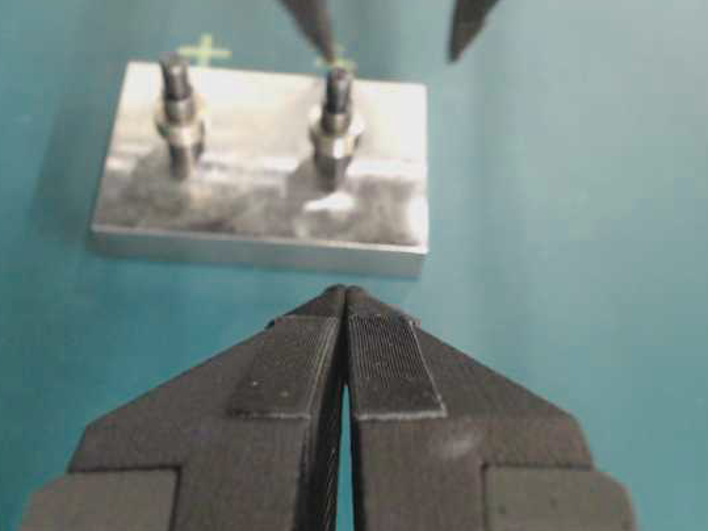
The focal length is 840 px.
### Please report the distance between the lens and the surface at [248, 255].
approximately 38.9 cm

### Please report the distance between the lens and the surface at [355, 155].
approximately 40.7 cm

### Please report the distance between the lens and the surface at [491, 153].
approximately 44.4 cm

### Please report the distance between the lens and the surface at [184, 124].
approximately 37.4 cm

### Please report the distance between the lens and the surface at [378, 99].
approximately 42.7 cm

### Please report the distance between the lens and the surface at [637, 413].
approximately 36.9 cm

